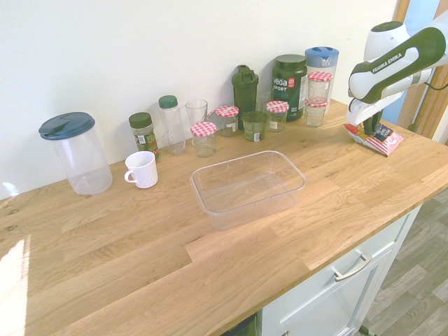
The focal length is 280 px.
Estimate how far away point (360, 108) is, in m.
0.778
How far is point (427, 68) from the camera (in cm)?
50.1
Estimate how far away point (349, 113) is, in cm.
80.2
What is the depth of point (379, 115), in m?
0.858
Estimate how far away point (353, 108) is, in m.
0.782
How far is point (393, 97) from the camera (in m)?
0.822
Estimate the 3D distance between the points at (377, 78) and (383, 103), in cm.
27.0
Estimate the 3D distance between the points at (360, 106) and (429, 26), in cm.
31.2
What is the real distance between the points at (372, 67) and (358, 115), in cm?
22.0
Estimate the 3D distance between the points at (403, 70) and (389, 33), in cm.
18.1
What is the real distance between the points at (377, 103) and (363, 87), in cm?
21.2
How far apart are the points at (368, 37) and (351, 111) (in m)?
0.192
